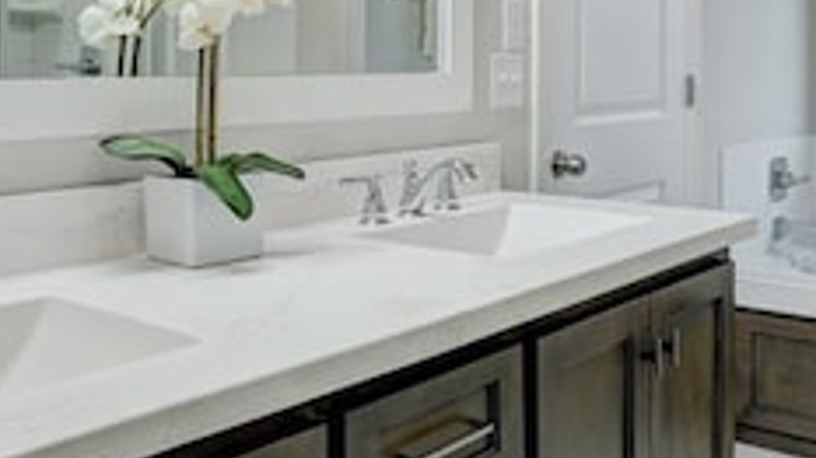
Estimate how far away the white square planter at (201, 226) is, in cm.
145.1
